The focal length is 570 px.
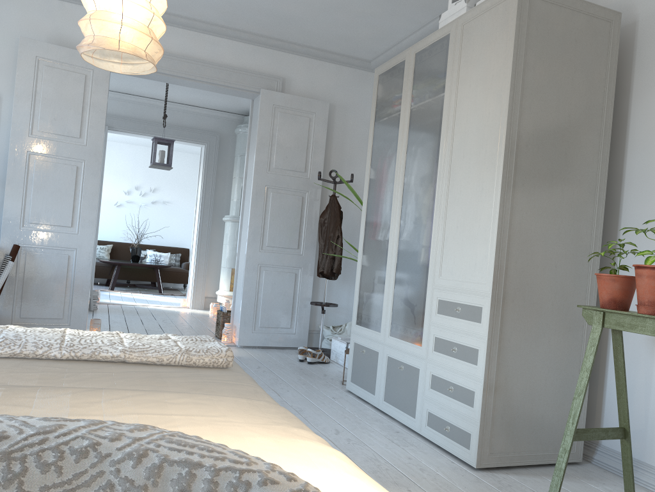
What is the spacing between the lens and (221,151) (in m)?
8.11

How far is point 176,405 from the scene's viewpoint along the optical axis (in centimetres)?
101

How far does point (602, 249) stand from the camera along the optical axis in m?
2.87

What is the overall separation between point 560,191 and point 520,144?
1.01ft

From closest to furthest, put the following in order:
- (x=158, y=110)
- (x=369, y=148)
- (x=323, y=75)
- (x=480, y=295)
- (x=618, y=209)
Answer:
(x=480, y=295) → (x=618, y=209) → (x=369, y=148) → (x=323, y=75) → (x=158, y=110)

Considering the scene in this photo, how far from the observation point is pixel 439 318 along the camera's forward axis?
286 centimetres

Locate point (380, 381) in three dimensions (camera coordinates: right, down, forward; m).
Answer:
(0.31, 0.74, 3.38)

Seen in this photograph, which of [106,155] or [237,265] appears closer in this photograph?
[237,265]

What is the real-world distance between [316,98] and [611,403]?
3766 mm

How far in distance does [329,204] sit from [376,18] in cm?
157

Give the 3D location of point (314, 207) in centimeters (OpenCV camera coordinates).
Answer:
(-12, -46, 534)

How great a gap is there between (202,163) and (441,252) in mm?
5824

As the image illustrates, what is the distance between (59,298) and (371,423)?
9.34ft

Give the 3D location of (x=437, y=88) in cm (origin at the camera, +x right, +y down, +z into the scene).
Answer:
(106, -162, 547)

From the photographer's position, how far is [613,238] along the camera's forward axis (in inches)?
111

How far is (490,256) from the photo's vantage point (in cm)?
252

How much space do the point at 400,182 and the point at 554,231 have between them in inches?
40.2

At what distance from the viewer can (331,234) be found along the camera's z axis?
5.00 meters

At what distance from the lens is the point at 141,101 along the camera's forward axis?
25.0 feet

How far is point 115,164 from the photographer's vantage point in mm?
11302

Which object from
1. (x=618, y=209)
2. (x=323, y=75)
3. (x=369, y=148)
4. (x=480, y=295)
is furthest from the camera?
(x=323, y=75)

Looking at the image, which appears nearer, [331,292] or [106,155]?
[331,292]

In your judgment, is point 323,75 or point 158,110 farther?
point 158,110
